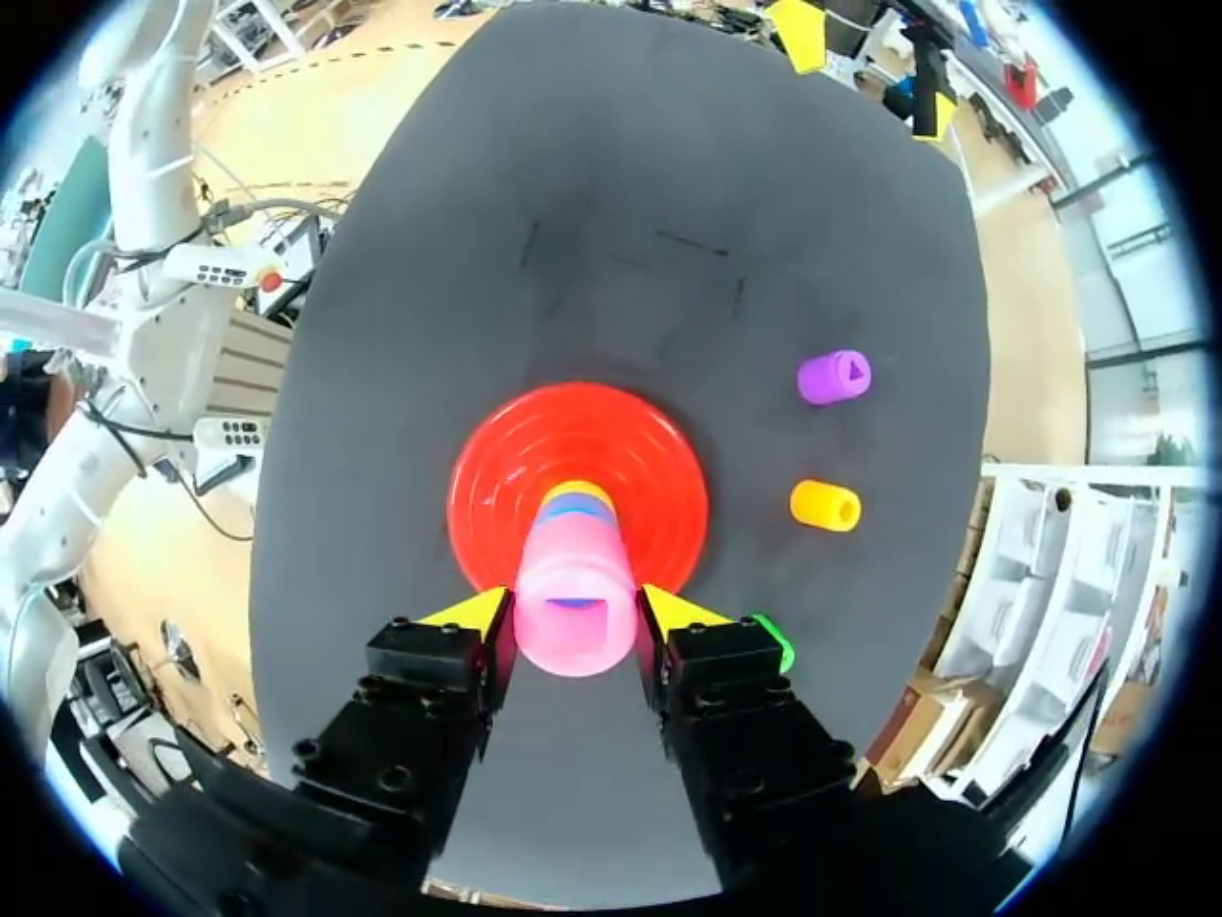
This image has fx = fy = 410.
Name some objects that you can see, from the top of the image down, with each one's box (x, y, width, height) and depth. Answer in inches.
- purple plastic cup: [796, 350, 77, 55], 8.9 in
- red plate: [447, 382, 261, 210], 9.7 in
- yellow plastic cup: [790, 480, 71, 51], 9.1 in

